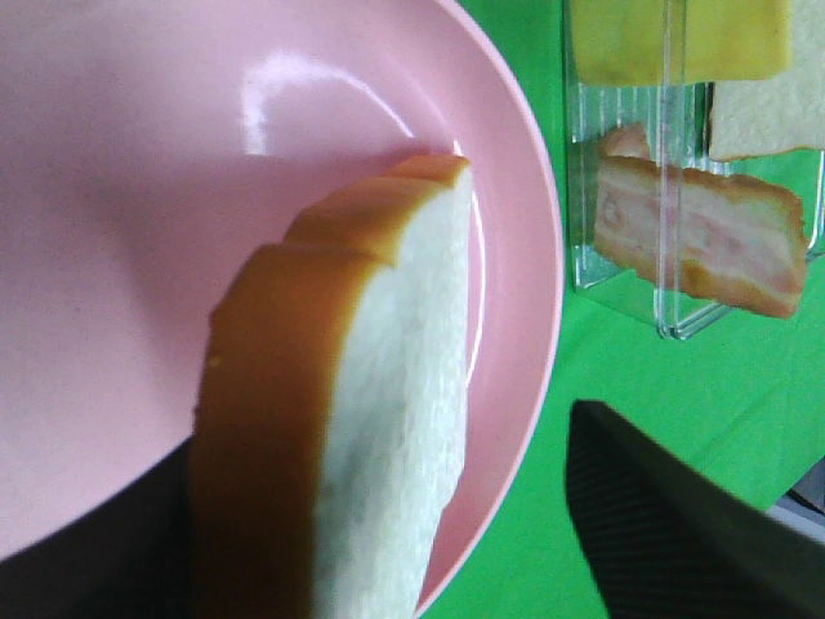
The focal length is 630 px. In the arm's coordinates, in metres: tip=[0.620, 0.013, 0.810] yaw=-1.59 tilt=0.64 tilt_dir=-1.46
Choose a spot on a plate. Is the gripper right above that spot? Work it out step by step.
Plate: at (173, 128)
Where the gripper would land: (252, 334)
Gap right in the picture: about -0.016 m
Gap up in the picture: about 0.056 m
Picture right, in the arm's axes = (cos(yaw), sin(yaw)) = (cos(-1.59), sin(-1.59)) = (-0.019, -1.000)
Picture up, in the arm's axes = (-sin(yaw), cos(yaw)) = (1.000, -0.019)
Move = gap right * picture right + gap up * picture up = -0.016 * (-0.019, -1.000) + 0.056 * (1.000, -0.019) = (0.056, 0.015) m
Goal = tip + move = (0.620, 0.013) + (0.056, 0.015) = (0.676, 0.028) m
Length of the move = sqrt(0.056^2 + 0.015^2) = 0.058 m
Lined up (within 0.02 m)? 0.058 >= 0.02, so no
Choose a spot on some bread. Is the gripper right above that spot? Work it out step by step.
Bread: at (328, 461)
Where the gripper would land: (252, 334)
Gap right in the picture: about -0.032 m (as if seen from straight overhead; perspective puts the point's pixel right of the landing spot)
Gap up in the picture: about 0.023 m (as if seen from straight overhead; perspective puts the point's pixel below the landing spot)
Picture right, in the arm's axes = (cos(yaw), sin(yaw)) = (cos(-1.59), sin(-1.59)) = (-0.019, -1.000)
Picture up, in the arm's axes = (-sin(yaw), cos(yaw)) = (1.000, -0.019)
Move = gap right * picture right + gap up * picture up = -0.032 * (-0.019, -1.000) + 0.023 * (1.000, -0.019) = (0.024, 0.032) m
Goal = tip + move = (0.620, 0.013) + (0.024, 0.032) = (0.644, 0.045) m
Length of the move = sqrt(0.024^2 + 0.032^2) = 0.040 m
Lined up (within 0.02 m)? 0.040 >= 0.02, so no
